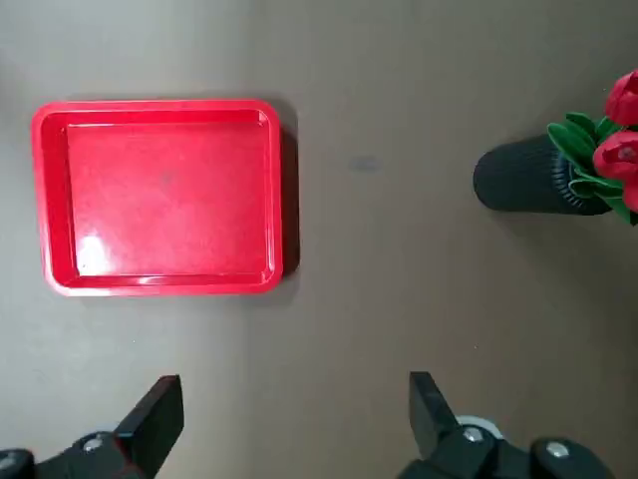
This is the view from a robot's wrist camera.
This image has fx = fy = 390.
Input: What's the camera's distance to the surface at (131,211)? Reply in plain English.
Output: About 55.5 centimeters.
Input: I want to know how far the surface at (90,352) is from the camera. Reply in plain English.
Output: I'd say 57.4 centimeters.
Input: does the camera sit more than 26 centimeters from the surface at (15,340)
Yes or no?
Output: yes
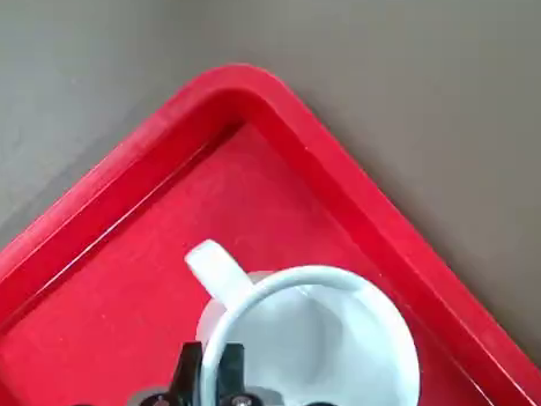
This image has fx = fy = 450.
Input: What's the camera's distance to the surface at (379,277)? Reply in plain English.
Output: About 25.5 centimeters.
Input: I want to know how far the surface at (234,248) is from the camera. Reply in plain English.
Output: I'd say 26.0 centimeters.
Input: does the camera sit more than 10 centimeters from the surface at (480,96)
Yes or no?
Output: yes
